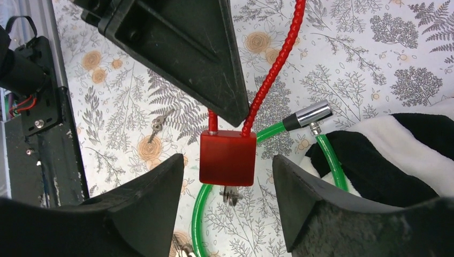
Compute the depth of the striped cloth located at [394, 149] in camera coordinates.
Roughly 25.4 centimetres.
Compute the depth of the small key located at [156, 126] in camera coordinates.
Roughly 36.1 centimetres.
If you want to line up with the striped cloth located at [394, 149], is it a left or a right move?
Right.
